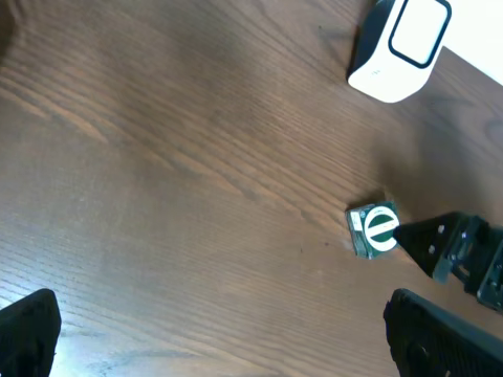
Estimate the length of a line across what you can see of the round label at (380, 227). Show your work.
Physical span ≈ 5.5 cm
Edge pixels: (377, 249), (384, 206)
Apparent span = √((384 − 377)² + (249 − 206)²) = 44 px
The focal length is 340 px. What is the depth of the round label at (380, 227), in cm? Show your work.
Distance = focal length × physical span ÷ apparent span = 340 × 5.5 ÷ 44 = 42.5 cm
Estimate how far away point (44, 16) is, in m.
0.347
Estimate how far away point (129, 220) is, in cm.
35.8
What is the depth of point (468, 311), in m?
0.508
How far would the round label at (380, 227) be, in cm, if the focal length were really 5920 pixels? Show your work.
Distance = focal length × physical span ÷ apparent span = 5920 × 5.5 ÷ 44 = 740.0 cm
